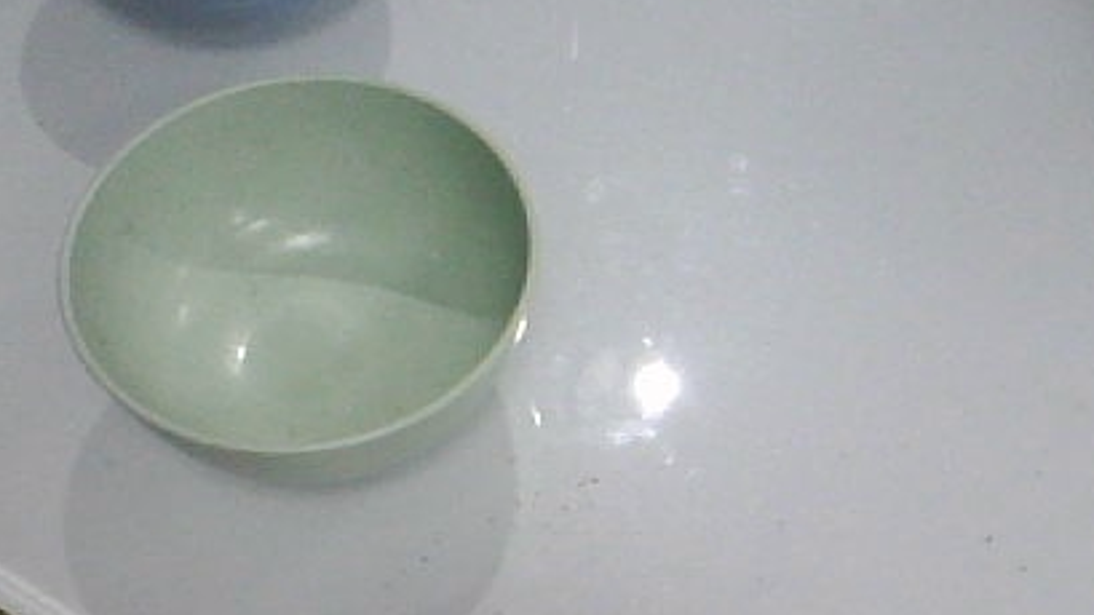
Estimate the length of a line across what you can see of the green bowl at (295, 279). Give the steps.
True size ~ 13.1 cm
Opposite edges: (62, 268), (528, 268)
Size in pixels = 528 - 62 = 466 px
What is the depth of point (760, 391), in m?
0.418
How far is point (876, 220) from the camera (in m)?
0.451
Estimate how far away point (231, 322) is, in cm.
41.6
